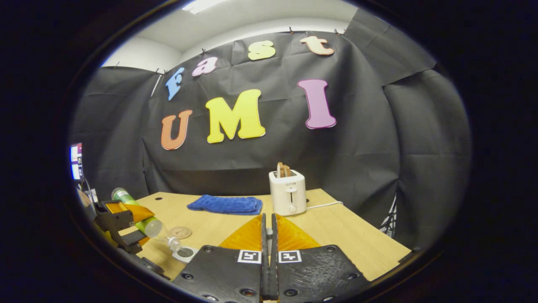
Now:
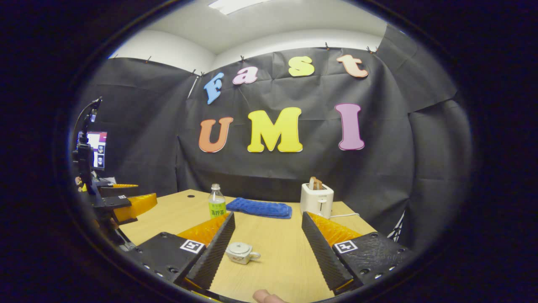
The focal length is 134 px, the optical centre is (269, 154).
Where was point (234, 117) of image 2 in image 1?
[193, 109]
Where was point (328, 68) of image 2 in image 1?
[291, 49]
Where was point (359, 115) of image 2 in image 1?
[327, 91]
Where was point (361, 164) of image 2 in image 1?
[335, 144]
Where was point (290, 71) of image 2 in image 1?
[249, 56]
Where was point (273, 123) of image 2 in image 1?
[231, 108]
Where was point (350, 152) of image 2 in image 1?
[321, 131]
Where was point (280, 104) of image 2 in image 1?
[239, 88]
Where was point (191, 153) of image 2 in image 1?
[154, 153]
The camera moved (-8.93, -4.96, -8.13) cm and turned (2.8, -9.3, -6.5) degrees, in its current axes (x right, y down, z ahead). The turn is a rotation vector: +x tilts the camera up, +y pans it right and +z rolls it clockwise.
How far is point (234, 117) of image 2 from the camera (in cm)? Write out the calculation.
Same point in image 1: (193, 109)
Lens distortion: too large to triangulate
Estimated depth ≈ 91.7 cm
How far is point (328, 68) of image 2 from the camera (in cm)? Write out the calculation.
Same point in image 1: (291, 49)
Lens distortion: too large to triangulate
Estimated depth ≈ 73.0 cm
